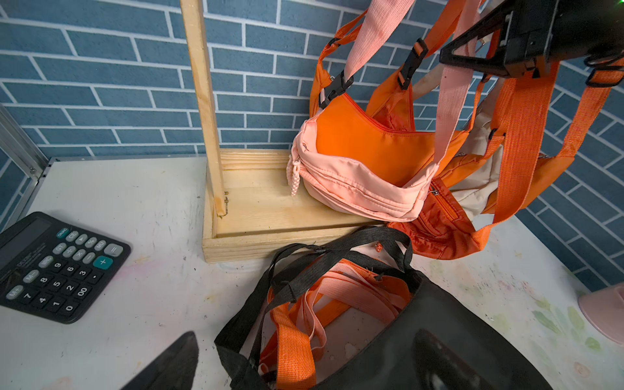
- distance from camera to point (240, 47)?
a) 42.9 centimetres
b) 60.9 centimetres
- a) 42.9 centimetres
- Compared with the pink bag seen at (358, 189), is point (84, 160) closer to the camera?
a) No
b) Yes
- a) No
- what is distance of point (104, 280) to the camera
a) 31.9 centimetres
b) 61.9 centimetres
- a) 31.9 centimetres
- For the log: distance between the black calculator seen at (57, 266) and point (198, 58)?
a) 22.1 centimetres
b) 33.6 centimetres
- b) 33.6 centimetres
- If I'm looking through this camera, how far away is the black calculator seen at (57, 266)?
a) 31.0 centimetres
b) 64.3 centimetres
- a) 31.0 centimetres
